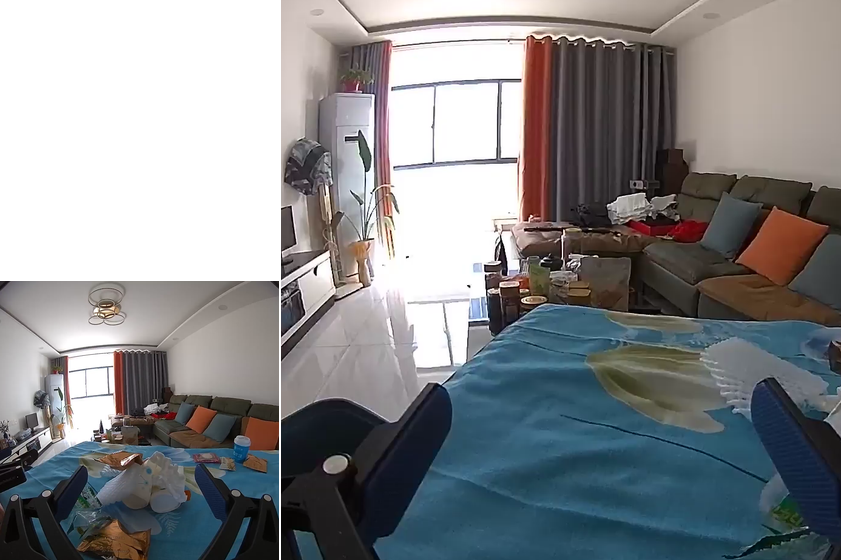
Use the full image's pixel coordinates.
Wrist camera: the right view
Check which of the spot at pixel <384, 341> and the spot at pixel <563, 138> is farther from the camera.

the spot at pixel <563, 138>

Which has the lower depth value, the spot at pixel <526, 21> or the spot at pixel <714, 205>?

the spot at pixel <714, 205>

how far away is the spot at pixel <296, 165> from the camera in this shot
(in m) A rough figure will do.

about 2.3 m

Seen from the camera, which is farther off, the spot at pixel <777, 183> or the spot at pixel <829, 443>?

the spot at pixel <777, 183>

